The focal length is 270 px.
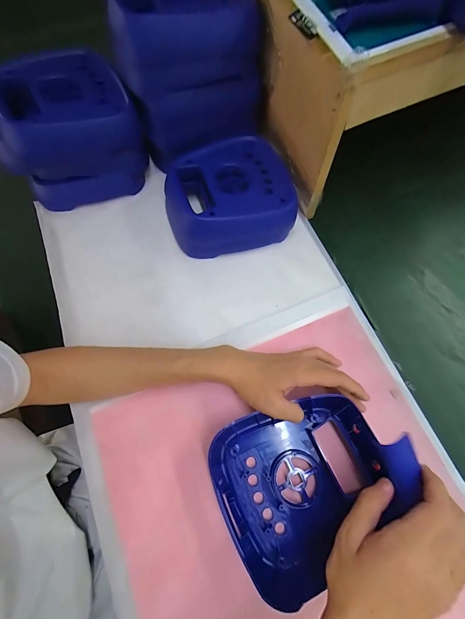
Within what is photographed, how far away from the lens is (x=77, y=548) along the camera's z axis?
336mm

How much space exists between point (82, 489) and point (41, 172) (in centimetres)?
46.4

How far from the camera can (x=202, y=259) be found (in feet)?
1.36

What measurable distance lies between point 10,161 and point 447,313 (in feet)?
2.15

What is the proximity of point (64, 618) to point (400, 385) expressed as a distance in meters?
0.48

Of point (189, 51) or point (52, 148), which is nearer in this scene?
point (189, 51)

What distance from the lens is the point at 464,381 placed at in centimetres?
36.3

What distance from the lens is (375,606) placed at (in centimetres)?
19.7

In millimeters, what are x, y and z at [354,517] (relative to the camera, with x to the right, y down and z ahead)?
(103, 175, 231)

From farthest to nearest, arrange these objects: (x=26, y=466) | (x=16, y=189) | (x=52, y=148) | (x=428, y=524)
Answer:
(x=16, y=189) > (x=52, y=148) > (x=26, y=466) > (x=428, y=524)

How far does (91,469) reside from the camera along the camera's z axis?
0.32 metres

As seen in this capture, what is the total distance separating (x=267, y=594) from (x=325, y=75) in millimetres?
506

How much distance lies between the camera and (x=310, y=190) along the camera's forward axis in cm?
37.8

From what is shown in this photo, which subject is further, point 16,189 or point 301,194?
point 16,189

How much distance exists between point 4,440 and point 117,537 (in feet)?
0.52

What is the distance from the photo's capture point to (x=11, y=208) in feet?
4.78

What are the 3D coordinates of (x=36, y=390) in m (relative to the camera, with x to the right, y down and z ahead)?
(-0.212, 0.087, 0.296)

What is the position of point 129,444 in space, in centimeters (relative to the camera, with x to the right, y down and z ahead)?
(-12.7, 16.7, 33.6)

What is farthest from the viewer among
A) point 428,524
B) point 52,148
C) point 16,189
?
point 16,189

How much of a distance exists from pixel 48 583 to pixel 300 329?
0.42 m

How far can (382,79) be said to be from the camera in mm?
256

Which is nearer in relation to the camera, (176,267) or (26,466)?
(26,466)

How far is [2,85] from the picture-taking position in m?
0.36
